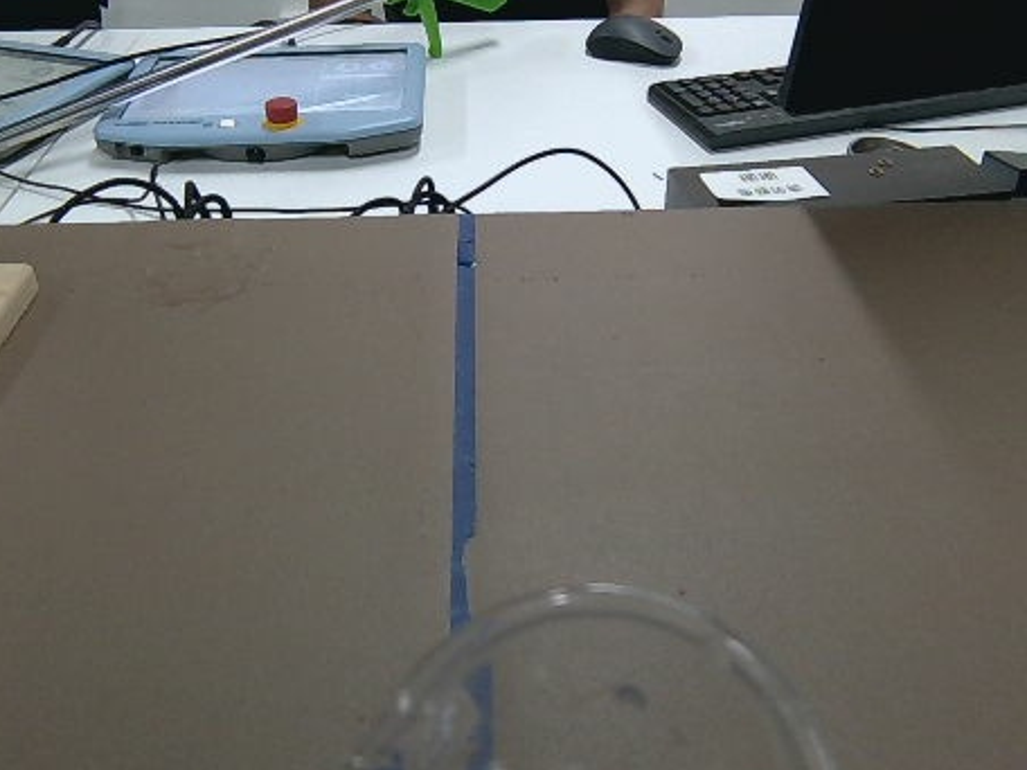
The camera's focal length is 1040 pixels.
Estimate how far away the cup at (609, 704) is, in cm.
34.1
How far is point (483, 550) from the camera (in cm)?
40.3
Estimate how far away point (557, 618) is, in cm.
36.1
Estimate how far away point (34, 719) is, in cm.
34.1
